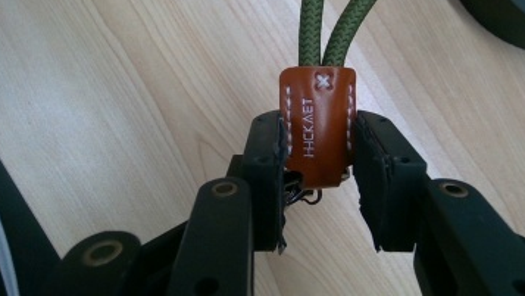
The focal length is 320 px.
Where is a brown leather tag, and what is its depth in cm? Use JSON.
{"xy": [316, 87], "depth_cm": 9.2}
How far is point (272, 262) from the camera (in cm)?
18.5
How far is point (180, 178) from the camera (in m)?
0.184
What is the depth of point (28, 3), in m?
0.185
